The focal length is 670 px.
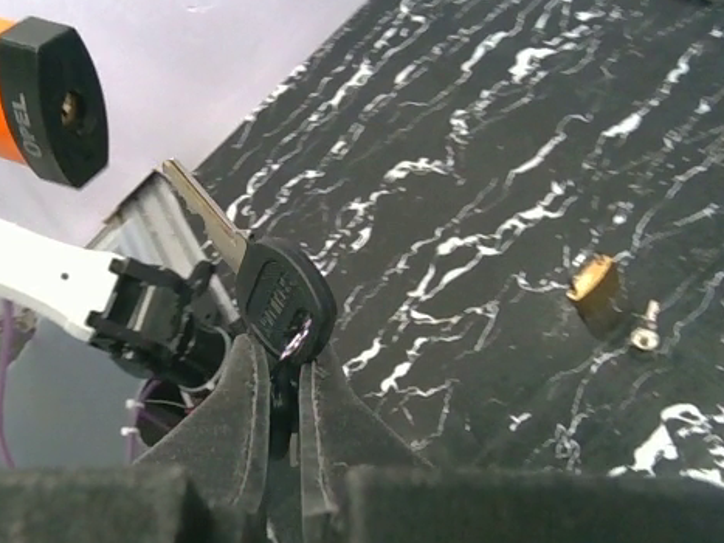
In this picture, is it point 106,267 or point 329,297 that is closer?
point 329,297

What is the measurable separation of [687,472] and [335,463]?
0.39m

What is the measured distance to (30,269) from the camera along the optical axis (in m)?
0.49

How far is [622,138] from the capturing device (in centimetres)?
53.3

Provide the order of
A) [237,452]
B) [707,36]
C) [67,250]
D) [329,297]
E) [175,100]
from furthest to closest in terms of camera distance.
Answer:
[175,100] → [707,36] → [67,250] → [329,297] → [237,452]

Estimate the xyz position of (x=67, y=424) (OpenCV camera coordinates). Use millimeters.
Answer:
(-318, 165, 698)

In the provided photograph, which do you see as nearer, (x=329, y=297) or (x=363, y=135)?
(x=329, y=297)

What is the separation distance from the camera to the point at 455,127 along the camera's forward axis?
0.62 m

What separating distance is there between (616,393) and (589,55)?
301 mm

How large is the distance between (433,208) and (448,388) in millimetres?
166

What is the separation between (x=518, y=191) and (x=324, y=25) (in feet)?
1.23

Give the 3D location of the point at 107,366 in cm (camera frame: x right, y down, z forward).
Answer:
(-27.7, 10.4, 70.8)

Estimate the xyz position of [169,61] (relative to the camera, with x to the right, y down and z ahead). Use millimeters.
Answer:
(-224, -244, 760)

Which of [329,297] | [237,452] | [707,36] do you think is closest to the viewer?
[237,452]

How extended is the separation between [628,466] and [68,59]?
386 mm

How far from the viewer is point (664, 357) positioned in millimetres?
442

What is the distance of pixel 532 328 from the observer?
19.43 inches

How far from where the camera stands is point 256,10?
0.77m

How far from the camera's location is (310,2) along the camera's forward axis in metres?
0.80

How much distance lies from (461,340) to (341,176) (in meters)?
0.23

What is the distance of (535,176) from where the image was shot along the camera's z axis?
0.56 metres

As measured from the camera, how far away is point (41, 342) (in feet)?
2.61
